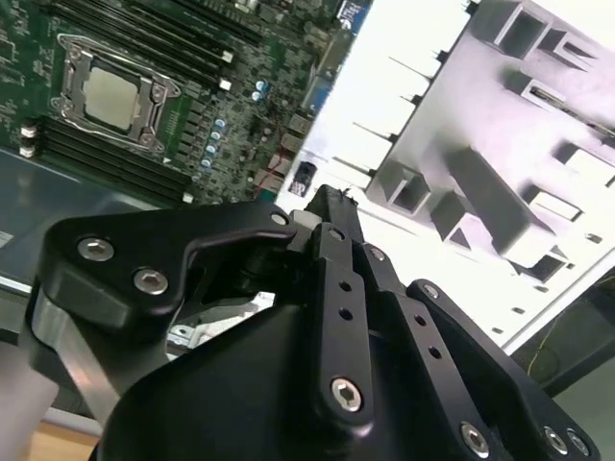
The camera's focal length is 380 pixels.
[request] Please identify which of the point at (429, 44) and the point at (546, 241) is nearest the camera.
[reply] the point at (546, 241)
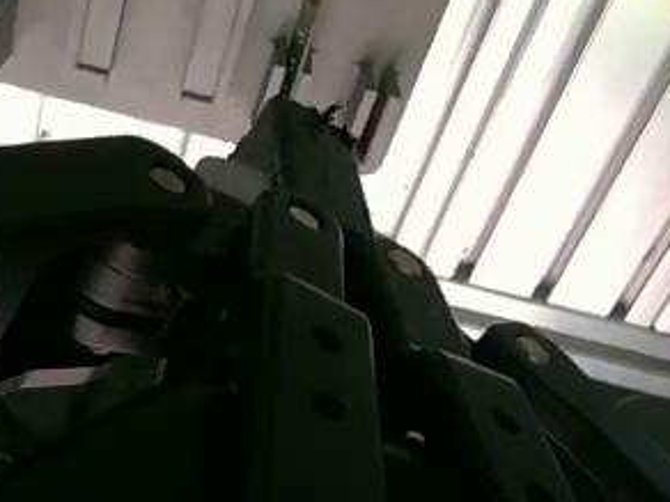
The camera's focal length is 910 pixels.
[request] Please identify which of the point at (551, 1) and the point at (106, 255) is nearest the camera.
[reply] the point at (106, 255)
